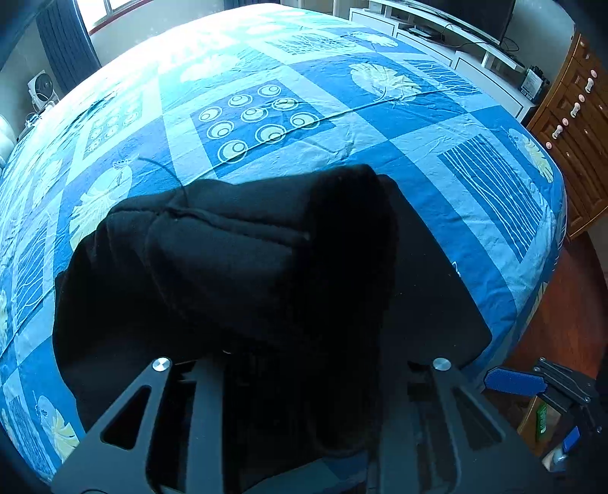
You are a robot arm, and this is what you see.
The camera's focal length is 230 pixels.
(1) I need to know: is pixel column 418, row 185 over 3 inches from the camera? True or false?
Solution: True.
(2) Looking at this photo, what's the depth of pixel column 144, row 334? Give it in inches.
Solution: 4.9 inches.
(3) Give me the depth of pixel column 427, row 266. Give it in inches.
Solution: 5.3 inches.
(4) From the camera, how far is pixel column 404, row 128? Give it in inches.
Solution: 9.5 inches.
(5) I want to know how far pixel column 314, row 159 is from the camera. Give it in inches.
Solution: 8.5 inches.
(6) Find the depth of pixel column 483, row 200. Give it in inches.
Solution: 7.9 inches.
(7) how far away is pixel column 427, row 266 from pixel column 314, row 159
Give it in inches.
Solution: 5.6 inches.
(8) Does pixel column 395, row 95 lie beyond 30 inches of the camera? True or false?
Solution: False.
